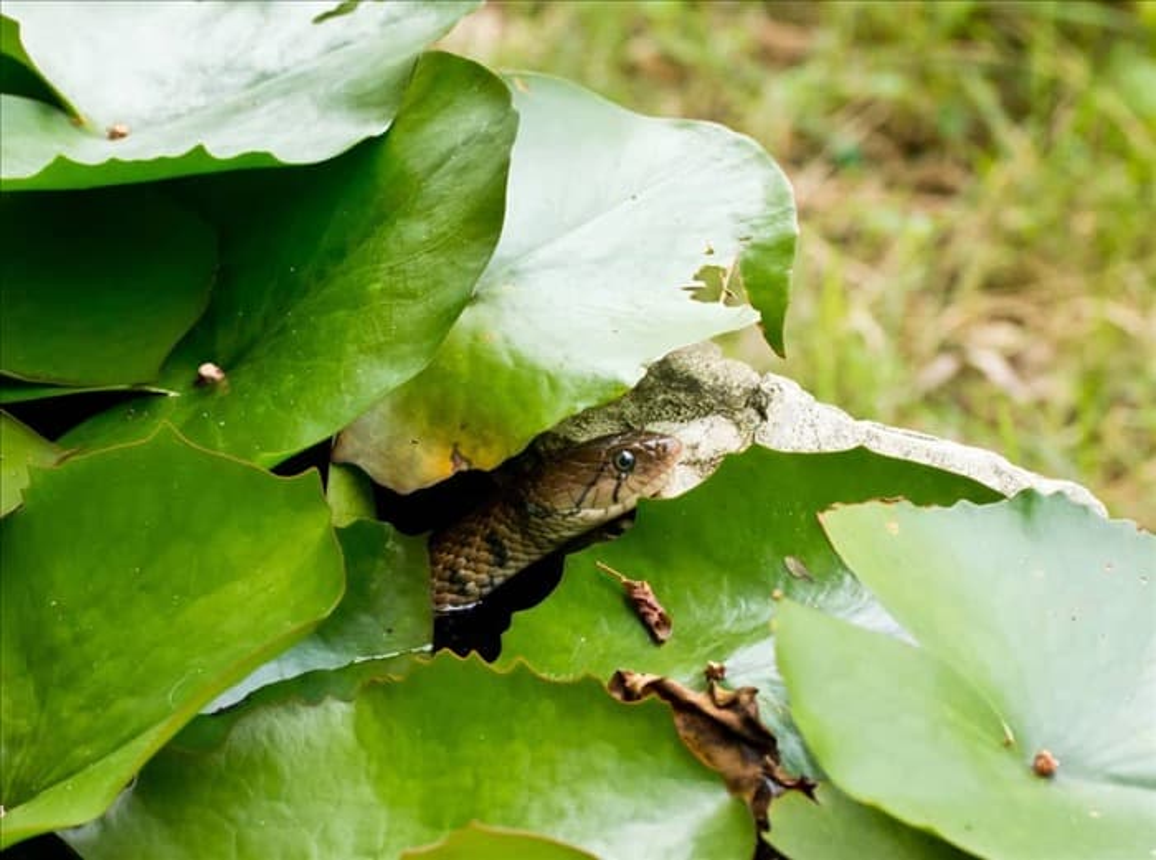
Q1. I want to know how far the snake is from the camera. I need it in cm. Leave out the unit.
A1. 60.9

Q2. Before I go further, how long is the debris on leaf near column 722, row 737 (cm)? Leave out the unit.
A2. 4.4

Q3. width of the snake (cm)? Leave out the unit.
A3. 1.9

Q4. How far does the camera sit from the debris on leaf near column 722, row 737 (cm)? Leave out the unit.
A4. 47.8

